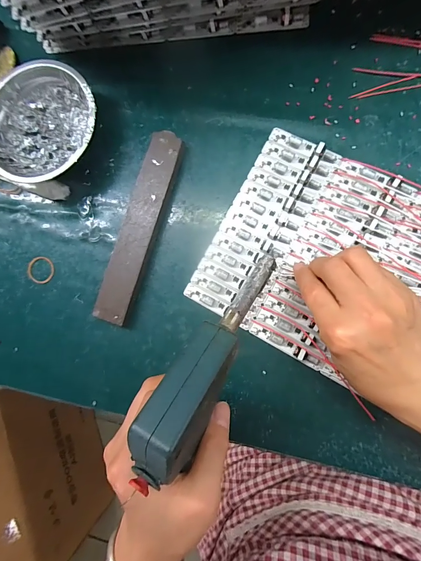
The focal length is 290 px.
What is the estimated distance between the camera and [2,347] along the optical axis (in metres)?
0.338

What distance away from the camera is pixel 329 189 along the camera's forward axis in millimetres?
286

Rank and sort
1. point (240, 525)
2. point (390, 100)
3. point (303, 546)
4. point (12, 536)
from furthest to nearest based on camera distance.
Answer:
point (12, 536) > point (240, 525) > point (390, 100) > point (303, 546)

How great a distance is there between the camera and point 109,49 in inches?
13.42

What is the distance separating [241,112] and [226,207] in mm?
98

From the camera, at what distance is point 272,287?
0.289 m

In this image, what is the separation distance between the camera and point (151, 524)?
188 mm

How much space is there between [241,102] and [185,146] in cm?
7.2

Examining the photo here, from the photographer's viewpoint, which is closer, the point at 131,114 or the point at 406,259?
the point at 406,259

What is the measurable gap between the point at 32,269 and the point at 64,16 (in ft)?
0.843

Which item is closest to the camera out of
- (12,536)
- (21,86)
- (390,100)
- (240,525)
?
(390,100)

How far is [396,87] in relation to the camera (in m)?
0.285

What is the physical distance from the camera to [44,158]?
332mm

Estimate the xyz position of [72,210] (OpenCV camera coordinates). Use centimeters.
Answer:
(-15.4, -7.8, 32.9)

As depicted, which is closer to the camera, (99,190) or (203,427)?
(203,427)

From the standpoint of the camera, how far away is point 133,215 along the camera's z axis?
0.302 meters

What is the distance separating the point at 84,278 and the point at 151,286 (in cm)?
7.9

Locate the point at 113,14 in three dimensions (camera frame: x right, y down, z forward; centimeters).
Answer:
(-9.6, -26.4, 29.2)

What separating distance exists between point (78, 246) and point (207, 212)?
0.148 m

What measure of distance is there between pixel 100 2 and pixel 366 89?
0.867 feet

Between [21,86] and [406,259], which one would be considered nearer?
[406,259]

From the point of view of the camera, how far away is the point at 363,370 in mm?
202

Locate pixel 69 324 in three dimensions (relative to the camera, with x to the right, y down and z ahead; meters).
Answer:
(-0.155, 0.048, 0.323)
